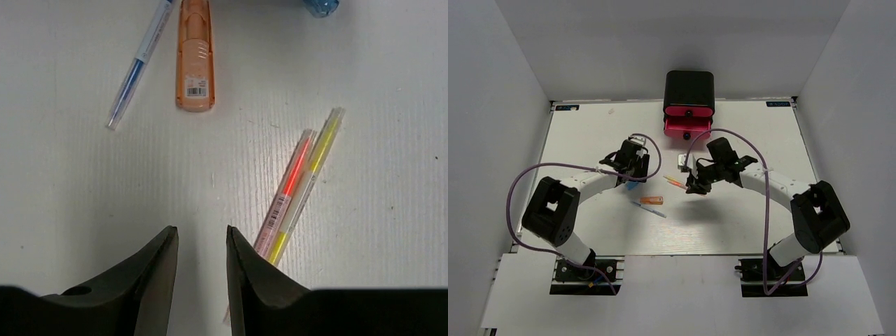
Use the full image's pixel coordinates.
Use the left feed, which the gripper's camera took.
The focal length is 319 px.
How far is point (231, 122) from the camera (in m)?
0.235
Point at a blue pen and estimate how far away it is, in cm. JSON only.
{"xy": [138, 69], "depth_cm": 23.4}
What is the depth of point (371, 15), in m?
0.239
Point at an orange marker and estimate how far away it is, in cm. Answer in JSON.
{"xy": [195, 56], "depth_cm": 22.5}
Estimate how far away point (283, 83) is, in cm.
23.6
